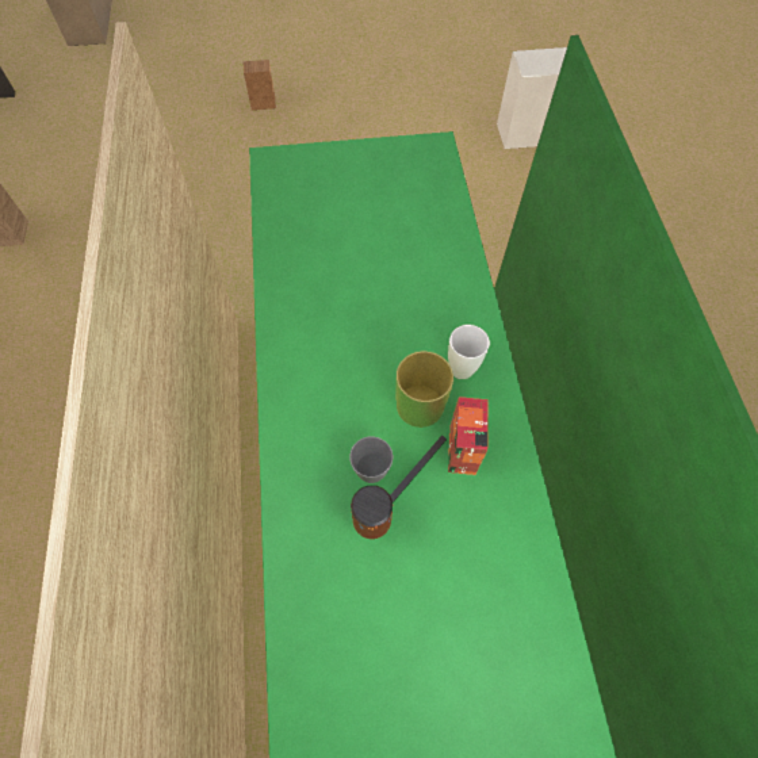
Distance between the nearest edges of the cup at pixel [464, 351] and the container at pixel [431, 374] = 0.034 meters
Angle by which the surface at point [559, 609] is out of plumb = 90 deg
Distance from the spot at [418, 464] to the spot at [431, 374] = 0.187 meters
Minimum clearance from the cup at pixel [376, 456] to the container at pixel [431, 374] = 0.079 meters
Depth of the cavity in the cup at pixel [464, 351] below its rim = 0.110 meters
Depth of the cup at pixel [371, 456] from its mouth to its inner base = 0.065 meters
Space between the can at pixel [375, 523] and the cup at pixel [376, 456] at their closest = 0.024 meters
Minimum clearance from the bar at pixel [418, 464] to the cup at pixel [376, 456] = 0.032 meters
